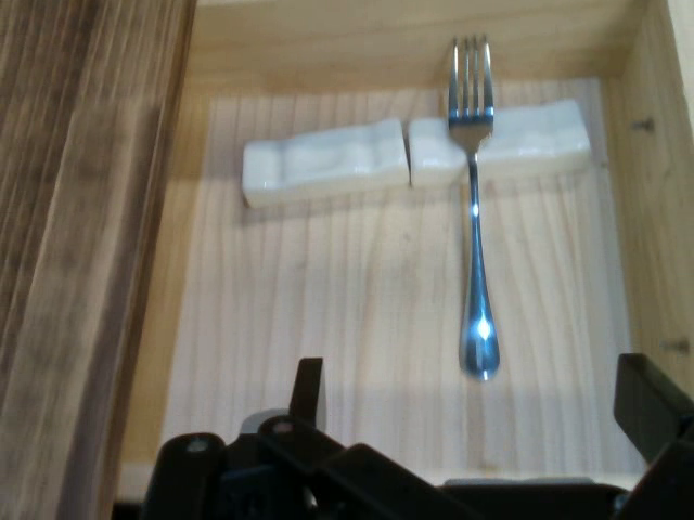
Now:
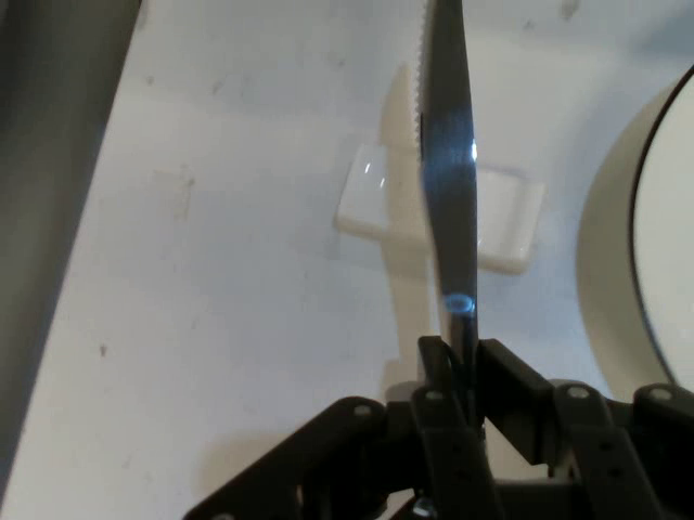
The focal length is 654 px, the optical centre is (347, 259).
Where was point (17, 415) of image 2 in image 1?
out of view
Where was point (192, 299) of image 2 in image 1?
out of view
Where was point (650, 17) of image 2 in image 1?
out of view
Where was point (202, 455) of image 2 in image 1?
out of view
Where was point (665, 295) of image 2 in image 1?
out of view
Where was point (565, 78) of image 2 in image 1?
out of view
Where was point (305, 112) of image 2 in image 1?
out of view
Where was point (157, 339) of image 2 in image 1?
out of view
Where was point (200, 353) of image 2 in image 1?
out of view
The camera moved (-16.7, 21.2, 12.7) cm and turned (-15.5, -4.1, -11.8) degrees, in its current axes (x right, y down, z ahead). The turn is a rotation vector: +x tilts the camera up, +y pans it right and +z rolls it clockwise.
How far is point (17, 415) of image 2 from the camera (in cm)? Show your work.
In image 1: out of view, so can't triangulate
Estimated depth ≈ 28.4 cm
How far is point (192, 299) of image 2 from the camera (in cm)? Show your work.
In image 1: out of view, so can't triangulate
Estimated depth ≈ 27.1 cm
